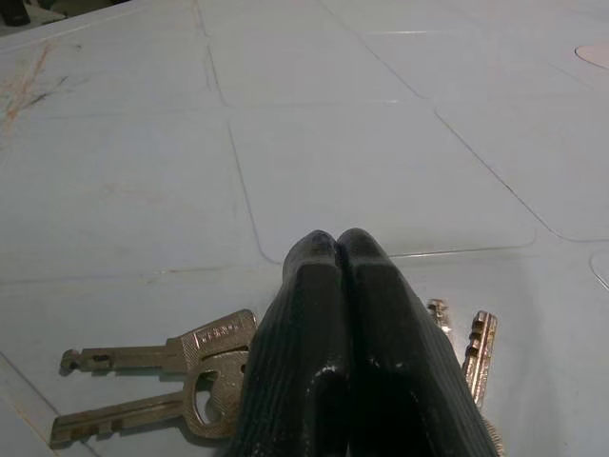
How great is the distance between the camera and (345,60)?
0.244 meters

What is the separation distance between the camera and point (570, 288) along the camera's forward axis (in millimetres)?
121

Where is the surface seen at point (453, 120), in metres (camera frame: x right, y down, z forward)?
(0.078, -0.054, 0.194)

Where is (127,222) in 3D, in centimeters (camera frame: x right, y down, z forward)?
(-6.3, -0.1, 13.8)

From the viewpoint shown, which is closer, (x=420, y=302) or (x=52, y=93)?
(x=420, y=302)

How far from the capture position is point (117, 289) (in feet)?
0.386

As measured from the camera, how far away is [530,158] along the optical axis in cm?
17.2

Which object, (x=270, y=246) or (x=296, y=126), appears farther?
(x=296, y=126)

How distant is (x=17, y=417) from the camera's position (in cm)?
9.2

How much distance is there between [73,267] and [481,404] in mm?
128

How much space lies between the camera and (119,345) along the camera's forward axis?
105mm

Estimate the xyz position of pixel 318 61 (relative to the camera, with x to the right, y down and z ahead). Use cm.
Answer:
(1.1, -10.5, 24.2)

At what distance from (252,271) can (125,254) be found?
0.044 m

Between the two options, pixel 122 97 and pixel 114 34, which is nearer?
pixel 122 97

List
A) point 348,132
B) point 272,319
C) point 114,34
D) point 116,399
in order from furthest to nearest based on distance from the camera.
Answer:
point 114,34, point 348,132, point 116,399, point 272,319

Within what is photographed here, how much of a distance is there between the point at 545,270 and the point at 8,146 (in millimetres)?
227

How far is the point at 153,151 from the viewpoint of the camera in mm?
169

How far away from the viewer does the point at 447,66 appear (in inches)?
9.49

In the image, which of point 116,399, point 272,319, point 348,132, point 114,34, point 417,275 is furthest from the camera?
point 114,34

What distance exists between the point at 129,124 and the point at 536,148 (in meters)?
0.196

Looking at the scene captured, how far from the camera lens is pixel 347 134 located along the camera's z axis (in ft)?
0.597

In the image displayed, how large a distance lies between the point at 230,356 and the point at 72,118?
0.157m

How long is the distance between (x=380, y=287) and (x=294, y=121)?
0.449 feet
